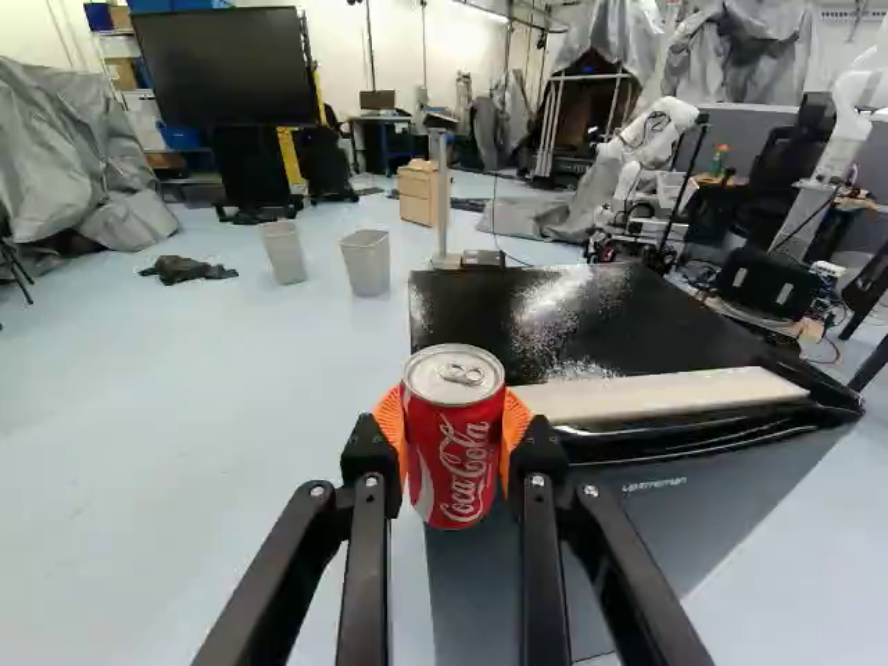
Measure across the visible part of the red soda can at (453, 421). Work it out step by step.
True size ≈ 12.0 cm
Edge pixels: (453, 344), (453, 529)
Size in pixels = 529 − 344 = 185 px
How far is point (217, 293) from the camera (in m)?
2.298
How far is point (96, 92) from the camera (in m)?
2.366
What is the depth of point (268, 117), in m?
3.058
